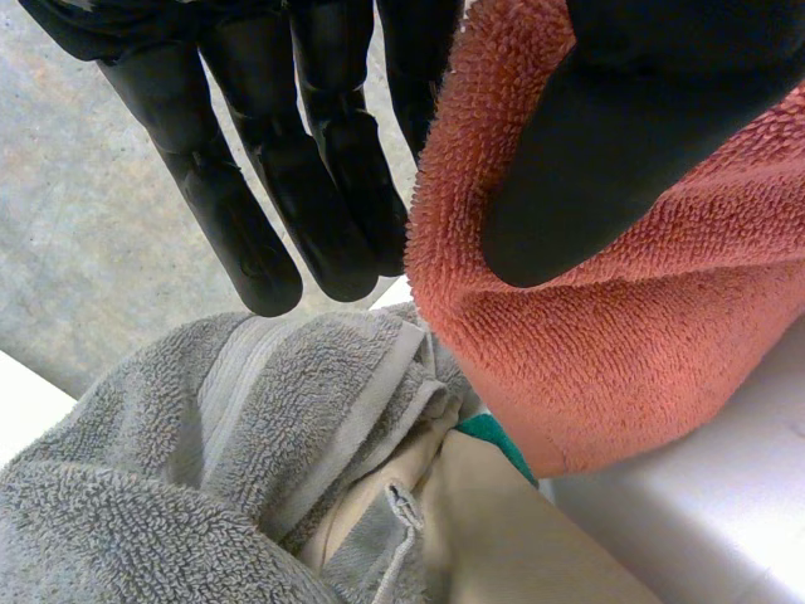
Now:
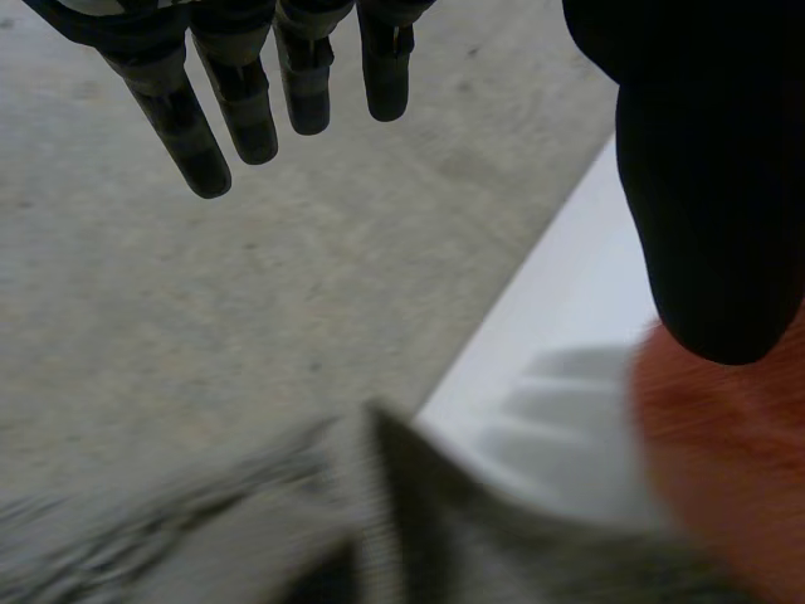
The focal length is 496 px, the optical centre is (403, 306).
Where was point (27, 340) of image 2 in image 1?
[141, 195]
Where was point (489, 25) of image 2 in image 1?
out of view
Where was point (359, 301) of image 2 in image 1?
hidden
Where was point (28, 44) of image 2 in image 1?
out of view
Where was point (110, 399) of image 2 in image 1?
[197, 243]
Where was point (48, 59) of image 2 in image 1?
out of view
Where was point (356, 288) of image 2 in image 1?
hidden
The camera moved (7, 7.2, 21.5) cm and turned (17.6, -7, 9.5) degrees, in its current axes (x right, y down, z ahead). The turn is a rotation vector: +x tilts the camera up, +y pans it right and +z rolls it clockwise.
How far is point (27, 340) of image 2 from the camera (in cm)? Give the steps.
Same point in image 1: (141, 195)
Lens distortion: small
With the camera's turn undone = (141, 195) rotated by (-17.6, 7, -9.5) degrees = (215, 388)
Parallax in x = 215 − 27 = 188 px
Pixels from centre = 215 − 403 = -188 px
Depth = (focal length × move right − pixels from centre × move ahead) ÷ parallax = (496 × 7 − (-188) × 21.5) ÷ 188 = (3472 − (-4042)) ÷ 188 = 7514 ÷ 188 = 40.0 cm
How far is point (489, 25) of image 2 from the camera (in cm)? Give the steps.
Same point in image 1: out of view, so can't triangulate
Depth by eye ≈ 50.5 cm
